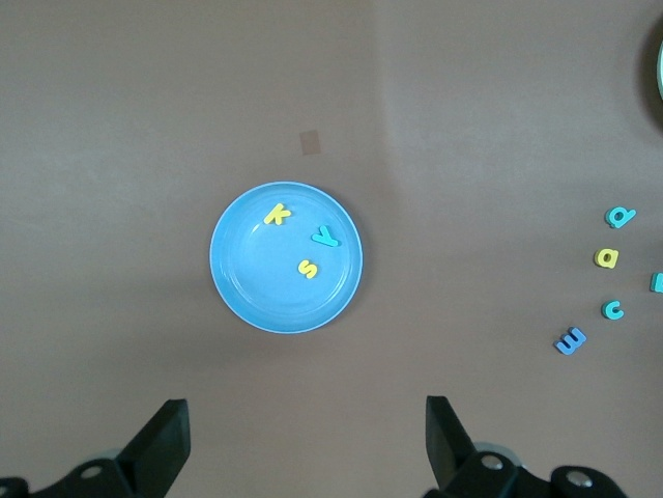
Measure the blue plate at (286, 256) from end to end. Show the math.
True size: about 19.6 cm
Opposite edges: (210, 257), (362, 257)
Size in pixels = 362 - 210 = 152 px
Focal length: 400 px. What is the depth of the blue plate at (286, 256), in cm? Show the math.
Distance from the camera = focal length * true size / size in pixels = 400 * 19.6 / 152 = 51.6 cm
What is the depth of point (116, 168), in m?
0.54
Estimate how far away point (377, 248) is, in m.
0.54
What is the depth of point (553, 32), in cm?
49.9
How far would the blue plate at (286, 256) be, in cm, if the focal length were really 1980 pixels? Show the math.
Distance from the camera = focal length * true size / size in pixels = 1980 * 19.6 / 152 = 255.3 cm
